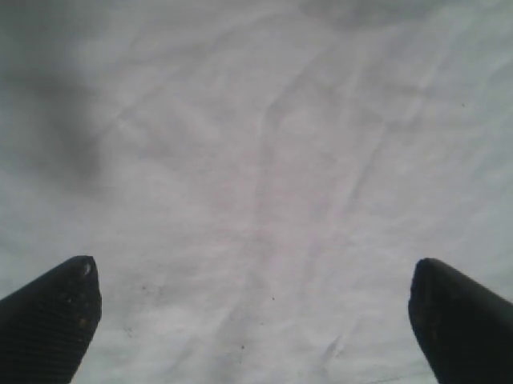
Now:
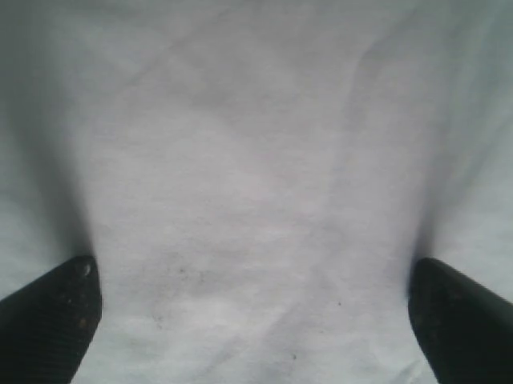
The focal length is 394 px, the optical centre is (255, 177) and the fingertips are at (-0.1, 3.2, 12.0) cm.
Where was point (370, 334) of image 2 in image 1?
[301, 320]
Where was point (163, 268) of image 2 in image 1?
[128, 287]
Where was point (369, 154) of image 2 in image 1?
[281, 180]
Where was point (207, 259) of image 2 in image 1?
[163, 276]
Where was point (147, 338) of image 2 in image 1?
[120, 346]
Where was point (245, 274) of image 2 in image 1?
[195, 284]
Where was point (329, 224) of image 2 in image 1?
[258, 237]
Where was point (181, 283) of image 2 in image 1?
[144, 298]
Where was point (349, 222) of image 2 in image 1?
[272, 233]
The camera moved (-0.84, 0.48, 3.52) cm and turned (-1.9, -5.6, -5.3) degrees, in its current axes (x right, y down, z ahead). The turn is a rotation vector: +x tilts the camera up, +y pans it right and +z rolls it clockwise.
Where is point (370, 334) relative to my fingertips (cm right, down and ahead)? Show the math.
Same point in image 1: (301, 320)
Lens distortion: small
Corrected for the turn = (301, 320) rotated by (1.9, 5.6, 5.3) degrees = (327, 313)
Parallax in x = 327 − 370 = -43 px
Pixels from centre = 327 − 255 = 72 px
Depth = (focal length × move right − pixels from centre × move ahead) / parallax = (394 × (-0.84) − 72 × 3.52) / (-43) = (-330.96 − 253.44) / (-43) = -584.4 / (-43) = 13.6 cm
Right of the camera = (x − centre x) × depth / focal length = (370 − 255) × 13.6 / 394 = 4.0 cm
Down from the camera = (y − centre y) × depth / focal length = (334 − 177) × 13.6 / 394 = 5.4 cm
From the fingertips = (right, down, depth) − fingertips = (4.0, 5.4, 13.6) − (-0.1, 3.2, 12.0) = (4.1, 2.2, 1.6) cm
If I closed now, would that point be between the fingertips? no
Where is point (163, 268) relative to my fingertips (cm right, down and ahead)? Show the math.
Same point in image 1: (128, 287)
Lens distortion: small
Corrected for the turn = (128, 287) rotated by (1.9, 5.6, 5.3) degrees = (162, 260)
Parallax in y = 260 − 268 = -8 px, too small to triangulate
Depth by eye ≈ 12.5 cm
Right of the camera = (x − centre x) × depth / focal length = (163 − 255) × 12.5 / 394 = -2.9 cm
Down from the camera = (y − centre y) × depth / focal length = (268 − 177) × 12.5 / 394 = 2.9 cm
From the fingertips = (right, down, depth) − fingertips = (-2.9, 2.9, 12.5) − (-0.1, 3.2, 12.0) = (-2.8, -0.3, 0.5) cm
If I closed now, would that point be between the fingertips? maybe
